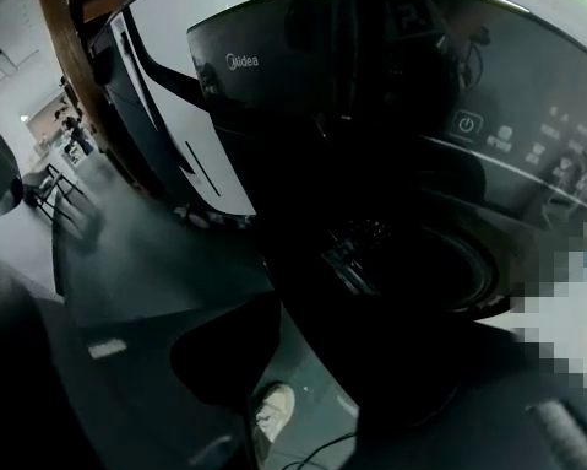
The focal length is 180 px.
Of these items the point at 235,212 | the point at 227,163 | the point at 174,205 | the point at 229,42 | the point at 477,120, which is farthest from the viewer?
the point at 174,205

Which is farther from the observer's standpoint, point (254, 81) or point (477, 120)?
point (254, 81)

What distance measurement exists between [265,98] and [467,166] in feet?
0.586

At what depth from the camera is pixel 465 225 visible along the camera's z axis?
0.126 meters

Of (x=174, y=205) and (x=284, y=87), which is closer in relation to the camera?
(x=284, y=87)

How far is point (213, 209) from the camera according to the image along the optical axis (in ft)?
2.587

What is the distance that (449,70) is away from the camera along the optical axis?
0.176 feet

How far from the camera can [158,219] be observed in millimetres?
1160

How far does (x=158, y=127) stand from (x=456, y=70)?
69.5cm

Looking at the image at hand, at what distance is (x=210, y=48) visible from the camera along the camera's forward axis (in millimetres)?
129

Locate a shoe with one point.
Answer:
(265, 410)

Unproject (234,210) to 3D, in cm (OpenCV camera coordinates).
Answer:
(-23.5, -9.3, 72.9)

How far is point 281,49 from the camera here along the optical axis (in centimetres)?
9.8

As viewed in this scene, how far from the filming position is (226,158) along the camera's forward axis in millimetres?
520

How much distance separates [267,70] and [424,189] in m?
0.168

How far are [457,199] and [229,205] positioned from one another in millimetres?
712

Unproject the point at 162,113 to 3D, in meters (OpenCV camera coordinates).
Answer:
(-0.389, -0.325, 0.412)

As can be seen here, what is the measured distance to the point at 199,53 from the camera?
141 millimetres
